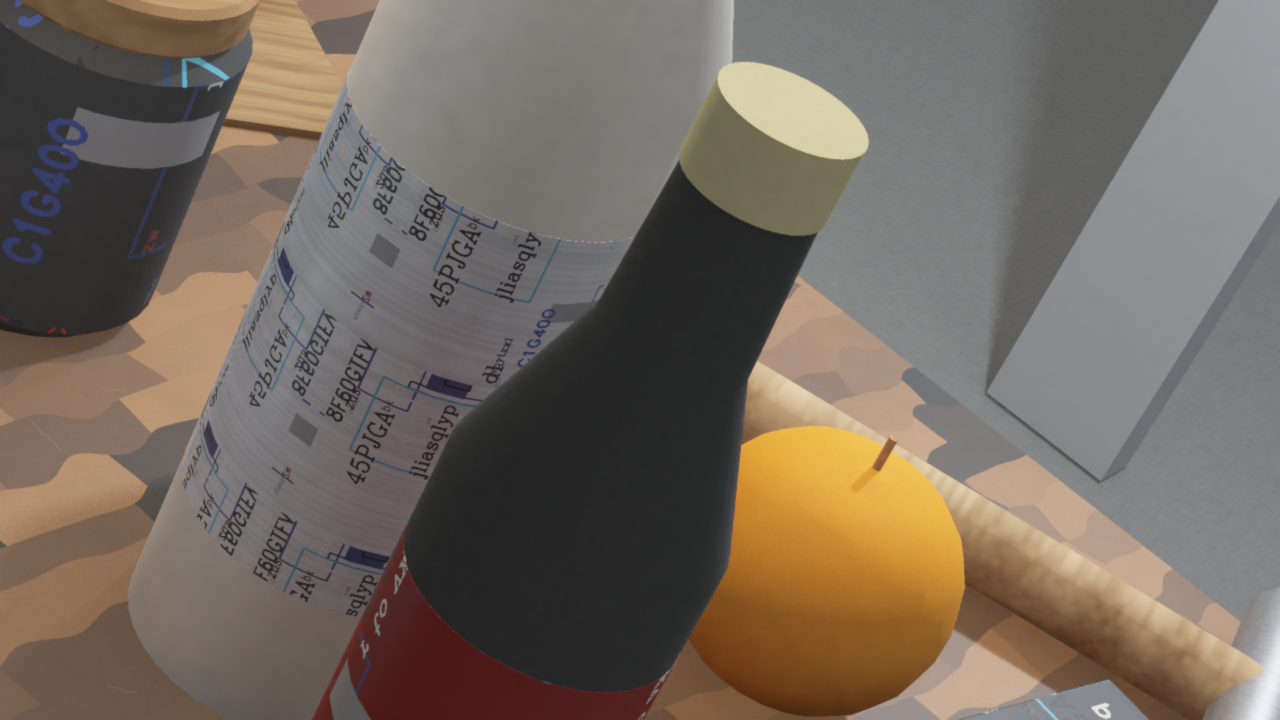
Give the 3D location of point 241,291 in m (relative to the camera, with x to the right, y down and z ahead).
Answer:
(-0.113, -0.020, 0.862)

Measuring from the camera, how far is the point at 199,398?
810mm

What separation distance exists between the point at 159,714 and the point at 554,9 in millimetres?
198

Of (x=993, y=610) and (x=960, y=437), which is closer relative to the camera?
(x=993, y=610)

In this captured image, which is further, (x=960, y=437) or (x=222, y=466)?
(x=960, y=437)

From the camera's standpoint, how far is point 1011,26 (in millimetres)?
3026

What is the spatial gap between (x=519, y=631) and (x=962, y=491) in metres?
0.339

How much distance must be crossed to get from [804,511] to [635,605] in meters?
0.203

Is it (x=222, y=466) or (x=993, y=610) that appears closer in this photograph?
(x=222, y=466)

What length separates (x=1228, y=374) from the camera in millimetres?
2582

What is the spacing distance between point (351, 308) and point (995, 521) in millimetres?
288

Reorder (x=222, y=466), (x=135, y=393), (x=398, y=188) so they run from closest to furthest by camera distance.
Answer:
(x=398, y=188)
(x=222, y=466)
(x=135, y=393)

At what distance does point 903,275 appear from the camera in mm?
2476

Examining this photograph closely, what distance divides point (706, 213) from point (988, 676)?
0.352 metres

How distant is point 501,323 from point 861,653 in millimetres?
165

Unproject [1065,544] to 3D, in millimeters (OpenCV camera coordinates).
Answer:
(132, 57, 942)

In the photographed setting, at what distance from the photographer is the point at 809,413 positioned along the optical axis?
2.921 feet

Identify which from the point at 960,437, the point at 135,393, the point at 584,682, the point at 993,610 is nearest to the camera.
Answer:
the point at 584,682

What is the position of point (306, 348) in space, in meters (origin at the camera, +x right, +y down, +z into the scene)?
(-0.073, -0.003, 0.666)

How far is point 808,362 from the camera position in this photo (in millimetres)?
967

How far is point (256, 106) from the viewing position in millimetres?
945

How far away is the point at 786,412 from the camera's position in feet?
2.918

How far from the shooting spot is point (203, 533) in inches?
27.48
